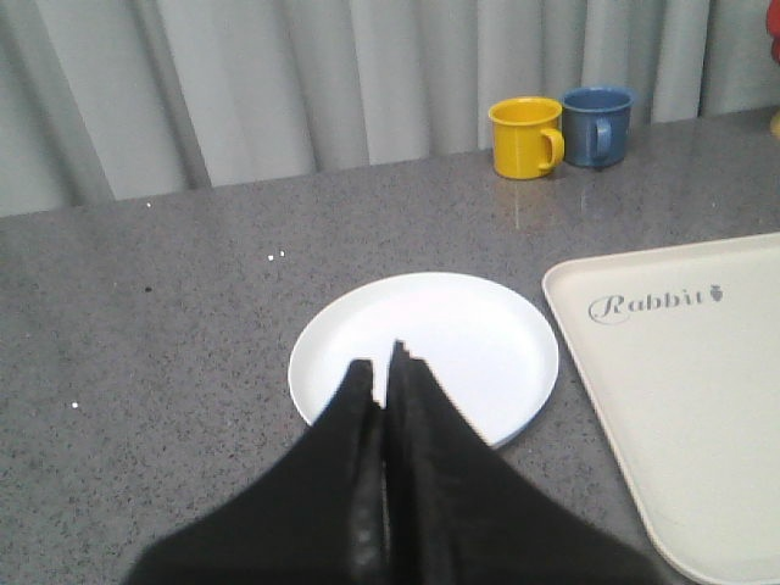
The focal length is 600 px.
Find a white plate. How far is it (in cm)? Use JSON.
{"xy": [485, 341], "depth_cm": 44.1}
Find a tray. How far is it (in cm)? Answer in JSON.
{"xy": [670, 332], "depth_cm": 41.8}
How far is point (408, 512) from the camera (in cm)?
8.5
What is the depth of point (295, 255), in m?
0.579
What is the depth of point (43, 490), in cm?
38.3
